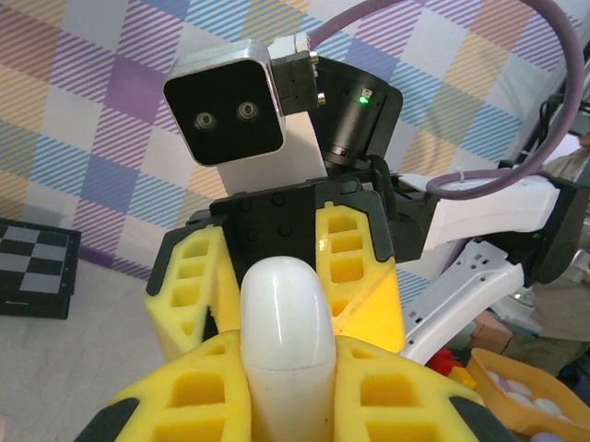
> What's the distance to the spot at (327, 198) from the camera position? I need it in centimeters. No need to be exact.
The distance from the camera to the spot at (327, 198) is 15 cm.
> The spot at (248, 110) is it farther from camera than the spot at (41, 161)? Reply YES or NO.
NO.
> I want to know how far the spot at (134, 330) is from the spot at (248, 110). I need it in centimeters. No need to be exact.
Going straight from the spot at (134, 330) to the spot at (248, 110) covers 47 cm.
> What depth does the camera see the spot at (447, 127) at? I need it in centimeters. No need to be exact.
Relative to the camera, the spot at (447, 127) sits at a depth of 68 cm.
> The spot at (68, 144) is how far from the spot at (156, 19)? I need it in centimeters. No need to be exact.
distance from the spot at (156, 19) to the spot at (68, 144) is roughly 26 cm
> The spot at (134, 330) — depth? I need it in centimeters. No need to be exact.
By my estimate, the spot at (134, 330) is 52 cm from the camera.
